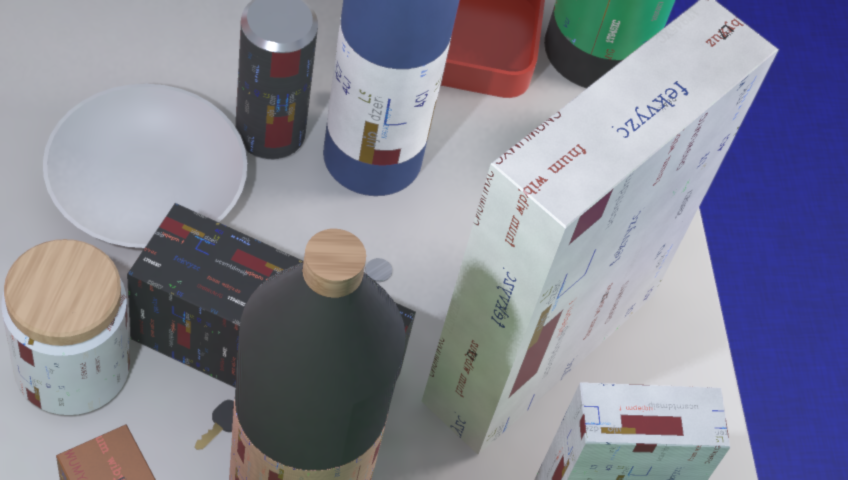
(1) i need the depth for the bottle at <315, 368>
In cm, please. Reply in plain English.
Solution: The camera sees the bottle at <315, 368> at a depth of 77.8 centimeters.
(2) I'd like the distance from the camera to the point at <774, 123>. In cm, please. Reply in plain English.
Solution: Seen from the camera, the point at <774, 123> lies at a depth of 213.5 centimeters.
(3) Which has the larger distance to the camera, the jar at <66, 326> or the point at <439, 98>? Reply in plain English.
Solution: In this photo, of the jar at <66, 326> and the point at <439, 98>, the more distant one is the point at <439, 98>.
